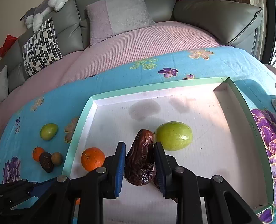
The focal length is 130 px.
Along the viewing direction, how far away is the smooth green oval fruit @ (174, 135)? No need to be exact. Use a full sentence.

The range from the camera to the smooth green oval fruit @ (174, 135) is 6 inches.

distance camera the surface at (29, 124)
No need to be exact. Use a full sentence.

From the viewpoint of this photo, the surface at (29, 124) is 13 inches away.

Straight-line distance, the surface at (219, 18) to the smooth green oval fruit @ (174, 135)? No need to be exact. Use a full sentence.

The vector from the surface at (219, 18) to the smooth green oval fruit @ (174, 135) has a length of 22 inches.

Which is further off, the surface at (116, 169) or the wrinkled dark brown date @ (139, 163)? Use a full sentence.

Between the wrinkled dark brown date @ (139, 163) and the surface at (116, 169), the one that lies farther from the camera is the wrinkled dark brown date @ (139, 163).

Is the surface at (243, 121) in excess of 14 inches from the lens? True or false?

false

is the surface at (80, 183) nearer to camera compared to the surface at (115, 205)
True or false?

true

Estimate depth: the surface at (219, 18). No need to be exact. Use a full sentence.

Looking through the camera, the surface at (219, 18) is about 14 inches away.

